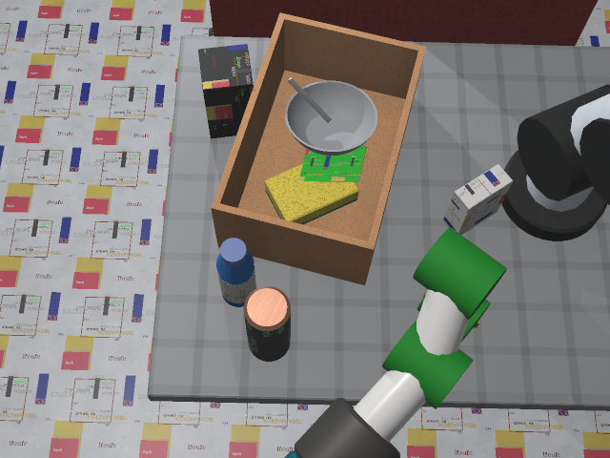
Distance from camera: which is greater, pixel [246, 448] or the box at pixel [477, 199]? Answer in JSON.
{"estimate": "pixel [246, 448]"}

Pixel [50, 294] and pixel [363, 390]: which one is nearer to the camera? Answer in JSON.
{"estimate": "pixel [363, 390]"}

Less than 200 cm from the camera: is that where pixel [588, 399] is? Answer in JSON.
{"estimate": true}

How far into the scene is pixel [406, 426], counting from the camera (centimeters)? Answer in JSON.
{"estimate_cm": 183}

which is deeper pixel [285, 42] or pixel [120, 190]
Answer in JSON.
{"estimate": "pixel [120, 190]"}

